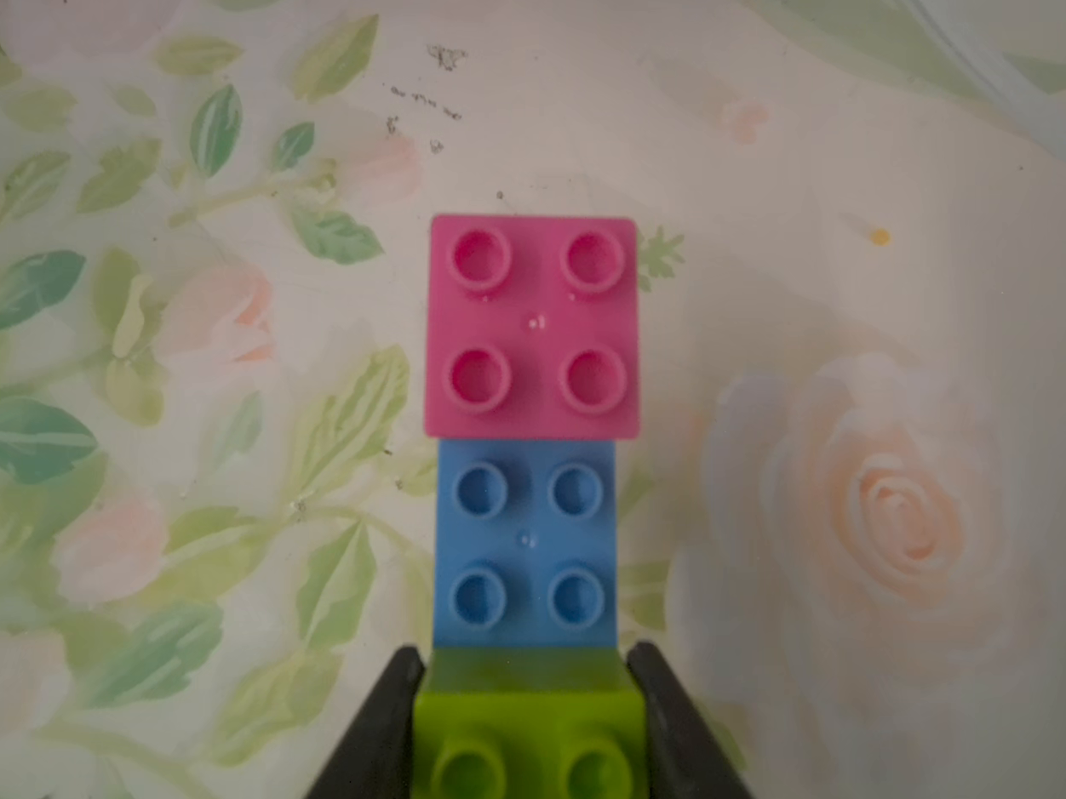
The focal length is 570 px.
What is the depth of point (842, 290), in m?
0.20
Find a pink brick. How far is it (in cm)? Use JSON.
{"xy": [530, 323], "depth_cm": 9.7}
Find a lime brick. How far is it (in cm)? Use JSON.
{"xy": [530, 721], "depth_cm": 7.9}
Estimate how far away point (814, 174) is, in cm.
21.3
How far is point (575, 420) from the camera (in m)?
0.10
